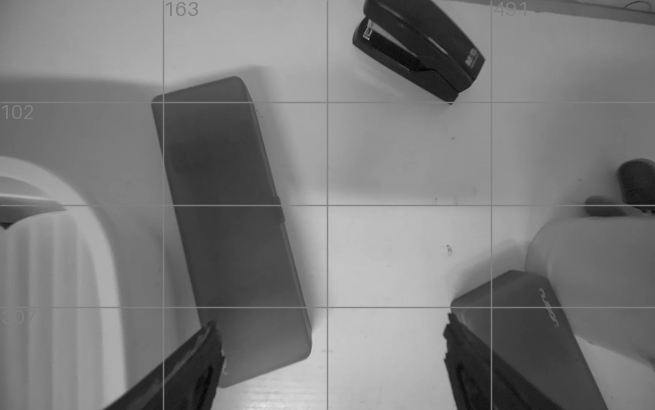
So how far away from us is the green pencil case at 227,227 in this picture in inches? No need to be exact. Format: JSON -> {"result_in": 6}
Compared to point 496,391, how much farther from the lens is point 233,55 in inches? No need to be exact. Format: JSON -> {"result_in": 5}
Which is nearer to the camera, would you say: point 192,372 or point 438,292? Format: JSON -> {"result": "point 192,372"}
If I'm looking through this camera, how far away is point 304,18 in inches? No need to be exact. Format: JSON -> {"result_in": 8}
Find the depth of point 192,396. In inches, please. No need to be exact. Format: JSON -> {"result_in": 3}
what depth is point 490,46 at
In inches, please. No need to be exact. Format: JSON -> {"result_in": 8}
